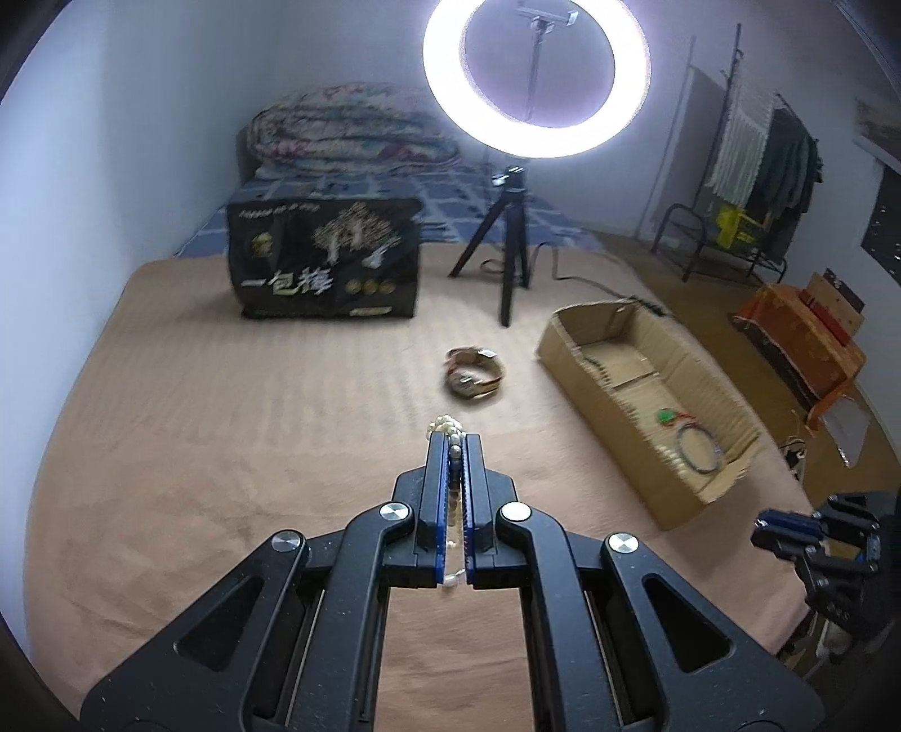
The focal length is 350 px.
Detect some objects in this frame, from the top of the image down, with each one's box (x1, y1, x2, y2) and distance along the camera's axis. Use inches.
floral folded quilt: [247, 83, 459, 177]; 34.6 in
black printed bag: [228, 199, 422, 318]; 14.1 in
cardboard box: [537, 301, 761, 529]; 15.9 in
brown wristwatch: [445, 346, 504, 399]; 14.7 in

